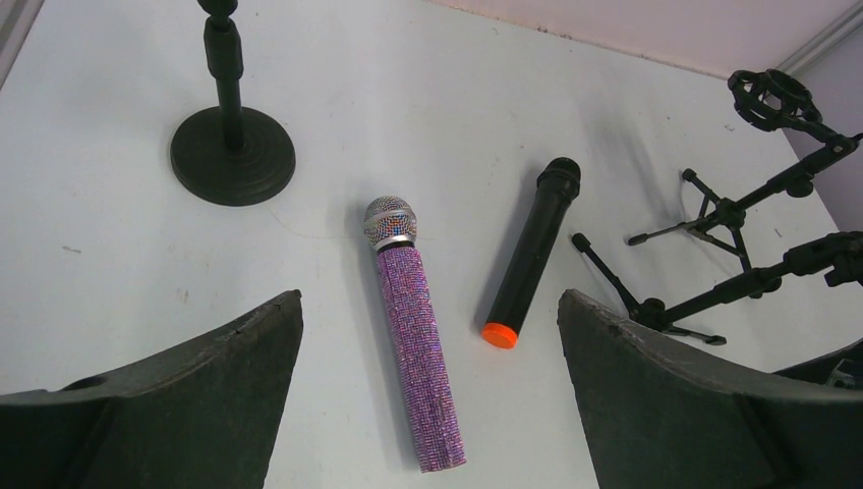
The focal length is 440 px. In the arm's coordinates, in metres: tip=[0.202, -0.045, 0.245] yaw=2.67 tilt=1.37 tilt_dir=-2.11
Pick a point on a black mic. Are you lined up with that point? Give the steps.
Black mic: pixel (559, 182)
Spot straight below the gripper: (343, 405)
Offset right in the image ≈ 0.212 m
Offset up in the image ≈ 0.241 m
Image right, in the arm's axes = (cos(yaw), sin(yaw)) = (cos(2.67), sin(2.67)) = (-0.891, 0.454)
Image up, in the arm's axes = (-sin(yaw), cos(yaw)) = (-0.454, -0.891)
Move = offset right × image right + offset up × image up = 0.212 × (-0.891, 0.454) + 0.241 × (-0.454, -0.891) = (-0.298, -0.118) m
New position = tip + move = (0.202, -0.045) + (-0.298, -0.118) = (-0.096, -0.163) m
Distance to move = √((-0.298)² + (-0.118)²) = 0.321 m
Lined up (within 0.02 m)? 0.321 ≥ 0.02, so no
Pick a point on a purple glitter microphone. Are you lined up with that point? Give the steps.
Purple glitter microphone: pixel (391, 219)
Spot straight below the gripper: (343, 405)
Offset right in the image ≈ 0.023 m
Offset up in the image ≈ 0.153 m
Image right, in the arm's axes = (cos(yaw), sin(yaw)) = (cos(2.67), sin(2.67)) = (-0.891, 0.454)
Image up, in the arm's axes = (-sin(yaw), cos(yaw)) = (-0.454, -0.891)
Move = offset right × image right + offset up × image up = 0.023 × (-0.891, 0.454) + 0.153 × (-0.454, -0.891) = (-0.090, -0.126) m
New position = tip + move = (0.202, -0.045) + (-0.090, -0.126) = (0.112, -0.171) m
Distance to move = √((-0.090)² + (-0.126)²) = 0.155 m
Lined up (within 0.02 m)? 0.155 ≥ 0.02, so no
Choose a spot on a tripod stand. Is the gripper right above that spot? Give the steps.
Tripod stand: pixel (835, 252)
Spot straight below the gripper: (343, 405)
Offset right in the image ≈ 0.315 m
Offset up in the image ≈ 0.088 m
Image right, in the arm's axes = (cos(yaw), sin(yaw)) = (cos(2.67), sin(2.67)) = (-0.891, 0.454)
Image up, in the arm's axes = (-sin(yaw), cos(yaw)) = (-0.454, -0.891)
Move = offset right × image right + offset up × image up = 0.315 × (-0.891, 0.454) + 0.088 × (-0.454, -0.891) = (-0.321, 0.065) m
New position = tip + move = (0.202, -0.045) + (-0.321, 0.065) = (-0.119, 0.020) m
Distance to move = √((-0.321)² + 0.065²) = 0.328 m
Lined up (within 0.02 m)? 0.328 ≥ 0.02, so no
